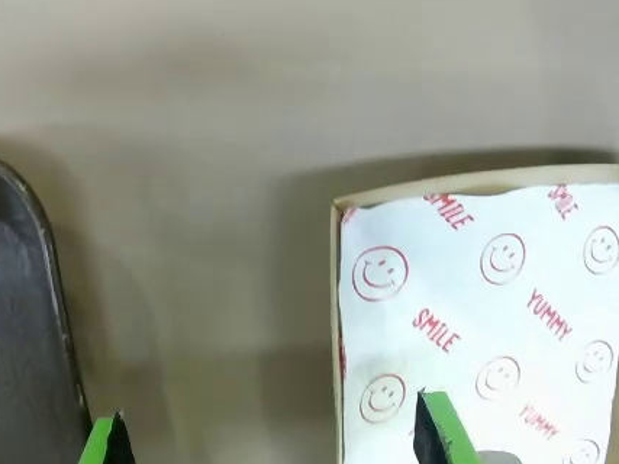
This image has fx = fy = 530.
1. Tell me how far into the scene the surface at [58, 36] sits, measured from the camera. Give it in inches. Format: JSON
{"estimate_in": 5.5}
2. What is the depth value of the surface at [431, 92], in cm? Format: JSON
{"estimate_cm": 15.7}
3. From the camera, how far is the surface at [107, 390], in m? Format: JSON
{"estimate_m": 0.157}
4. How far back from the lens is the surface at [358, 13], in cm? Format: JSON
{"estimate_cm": 15.1}
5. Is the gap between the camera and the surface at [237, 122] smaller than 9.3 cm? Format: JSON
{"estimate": false}
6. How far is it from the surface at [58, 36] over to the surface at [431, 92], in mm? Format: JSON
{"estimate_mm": 116}
